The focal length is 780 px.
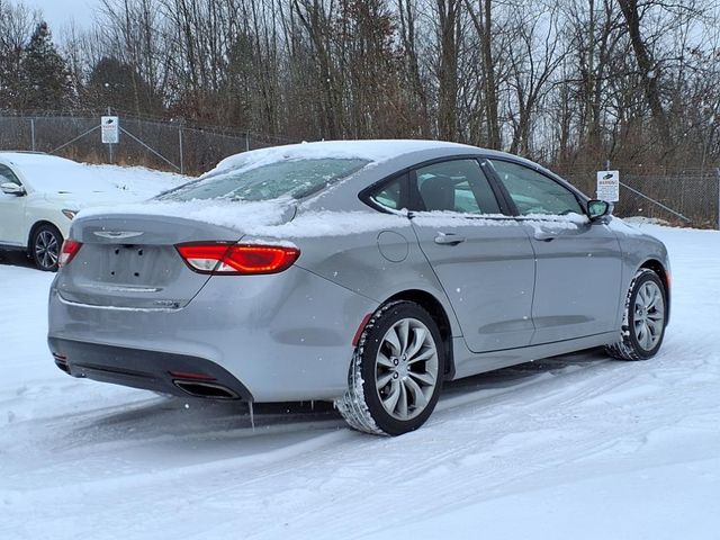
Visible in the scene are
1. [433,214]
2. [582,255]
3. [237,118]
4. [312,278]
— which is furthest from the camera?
[237,118]

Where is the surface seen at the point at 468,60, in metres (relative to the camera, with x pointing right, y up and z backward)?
(3.31, 6.39, -23.72)

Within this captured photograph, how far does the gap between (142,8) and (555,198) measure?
34.4 meters

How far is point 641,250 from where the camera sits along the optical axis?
573 centimetres

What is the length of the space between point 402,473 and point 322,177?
159 centimetres

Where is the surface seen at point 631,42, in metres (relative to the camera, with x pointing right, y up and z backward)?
(9.04, 7.58, -25.91)

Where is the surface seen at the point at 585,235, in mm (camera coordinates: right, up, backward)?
(1519, 231, -5246)

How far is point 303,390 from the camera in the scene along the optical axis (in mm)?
3543

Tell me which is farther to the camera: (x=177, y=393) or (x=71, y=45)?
(x=71, y=45)

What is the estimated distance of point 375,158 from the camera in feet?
13.9

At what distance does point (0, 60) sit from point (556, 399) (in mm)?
44018

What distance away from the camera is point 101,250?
3.79 m

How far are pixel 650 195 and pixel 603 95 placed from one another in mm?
5266

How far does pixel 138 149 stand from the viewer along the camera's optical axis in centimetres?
2381

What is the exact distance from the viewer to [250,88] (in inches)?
1313

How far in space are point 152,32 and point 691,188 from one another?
24.8 metres

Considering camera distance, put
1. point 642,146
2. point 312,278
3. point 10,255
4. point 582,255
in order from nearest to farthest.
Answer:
point 312,278 → point 582,255 → point 10,255 → point 642,146

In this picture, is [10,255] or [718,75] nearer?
[10,255]

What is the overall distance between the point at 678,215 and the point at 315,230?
20085mm

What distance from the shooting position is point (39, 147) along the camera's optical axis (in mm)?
23906

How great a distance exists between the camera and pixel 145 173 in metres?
22.2

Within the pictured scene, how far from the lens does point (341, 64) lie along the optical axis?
28.4m

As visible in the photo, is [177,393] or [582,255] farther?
[582,255]
